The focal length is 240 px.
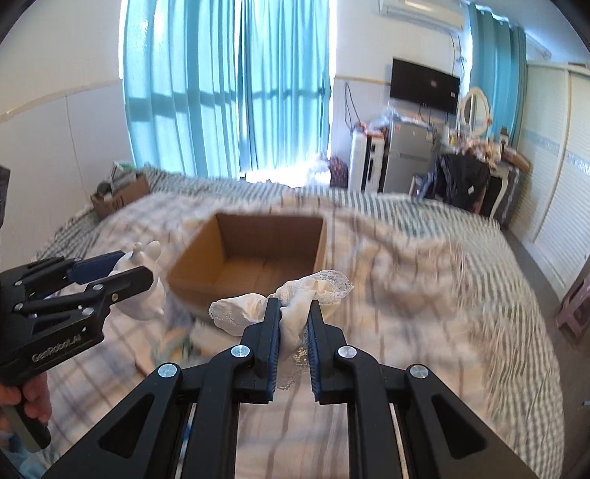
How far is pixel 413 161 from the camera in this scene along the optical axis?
1.853 m

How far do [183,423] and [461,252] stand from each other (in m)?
0.547

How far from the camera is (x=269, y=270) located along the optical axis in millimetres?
467

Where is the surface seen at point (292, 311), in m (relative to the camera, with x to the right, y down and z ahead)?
(-0.001, 0.033, 0.107)

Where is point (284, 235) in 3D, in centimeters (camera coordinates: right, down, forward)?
(-2.1, -0.8, 45.4)

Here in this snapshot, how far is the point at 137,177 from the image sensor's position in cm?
72.6

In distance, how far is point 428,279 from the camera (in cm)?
39.8

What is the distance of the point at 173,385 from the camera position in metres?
0.051

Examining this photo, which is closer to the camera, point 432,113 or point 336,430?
point 336,430

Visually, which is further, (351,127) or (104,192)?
(351,127)

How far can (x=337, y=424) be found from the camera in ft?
0.568

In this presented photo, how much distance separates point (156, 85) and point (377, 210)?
1.371 m

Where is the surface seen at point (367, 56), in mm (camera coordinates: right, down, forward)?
(694, -1763, 1691)

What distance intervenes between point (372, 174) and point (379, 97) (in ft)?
2.700

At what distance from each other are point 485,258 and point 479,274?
7.3cm

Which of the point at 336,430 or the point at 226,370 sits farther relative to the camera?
the point at 336,430

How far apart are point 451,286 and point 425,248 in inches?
4.64

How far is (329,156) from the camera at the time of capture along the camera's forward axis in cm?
238.1

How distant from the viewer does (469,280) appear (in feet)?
1.156

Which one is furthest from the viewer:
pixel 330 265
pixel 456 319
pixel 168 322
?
pixel 330 265

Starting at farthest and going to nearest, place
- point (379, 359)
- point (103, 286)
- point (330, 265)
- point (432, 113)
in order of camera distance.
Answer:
point (432, 113) → point (330, 265) → point (379, 359) → point (103, 286)

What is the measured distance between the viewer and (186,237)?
526 millimetres

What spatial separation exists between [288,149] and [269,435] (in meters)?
2.597
